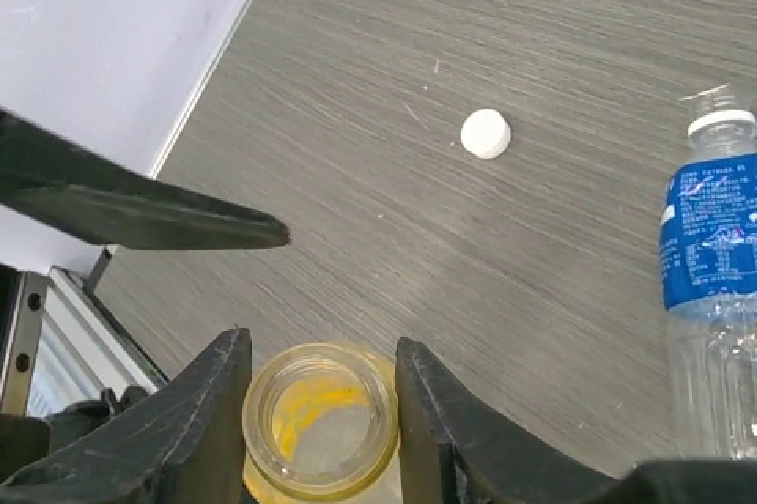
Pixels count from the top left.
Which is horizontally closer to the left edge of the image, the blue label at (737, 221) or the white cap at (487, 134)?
the white cap
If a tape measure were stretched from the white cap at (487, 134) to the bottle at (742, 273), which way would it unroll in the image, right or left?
right
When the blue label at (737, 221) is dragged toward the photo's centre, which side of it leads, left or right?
left
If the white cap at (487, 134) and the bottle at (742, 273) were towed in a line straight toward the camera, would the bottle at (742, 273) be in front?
yes
